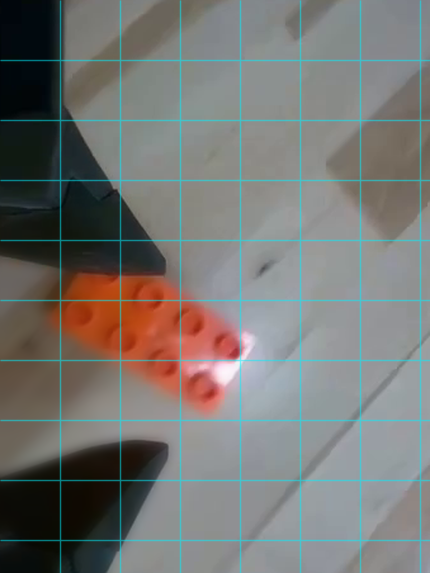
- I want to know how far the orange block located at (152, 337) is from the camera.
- 5.5 inches
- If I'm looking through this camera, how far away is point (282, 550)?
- 6.6 inches
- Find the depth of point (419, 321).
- 7.3 inches
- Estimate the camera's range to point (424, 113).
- 7.4 inches
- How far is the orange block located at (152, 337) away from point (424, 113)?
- 6.2 inches
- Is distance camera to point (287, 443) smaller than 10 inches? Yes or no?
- Yes
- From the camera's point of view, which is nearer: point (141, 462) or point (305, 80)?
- Point (141, 462)
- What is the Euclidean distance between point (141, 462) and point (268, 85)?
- 6.0 inches
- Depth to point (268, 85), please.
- 6.8 inches
